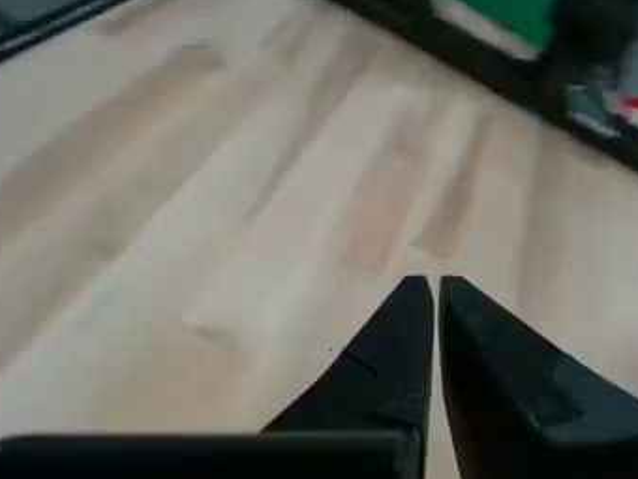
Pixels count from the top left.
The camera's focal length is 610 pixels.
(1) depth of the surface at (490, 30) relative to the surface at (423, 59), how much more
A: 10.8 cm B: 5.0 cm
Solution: A
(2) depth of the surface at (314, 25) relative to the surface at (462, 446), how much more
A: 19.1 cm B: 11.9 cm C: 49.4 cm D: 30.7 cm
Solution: C
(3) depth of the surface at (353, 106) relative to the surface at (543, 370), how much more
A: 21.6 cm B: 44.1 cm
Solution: B
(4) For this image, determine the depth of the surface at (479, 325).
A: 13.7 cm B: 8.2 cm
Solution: B
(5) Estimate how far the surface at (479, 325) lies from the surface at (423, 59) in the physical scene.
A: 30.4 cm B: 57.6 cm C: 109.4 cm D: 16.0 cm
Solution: B
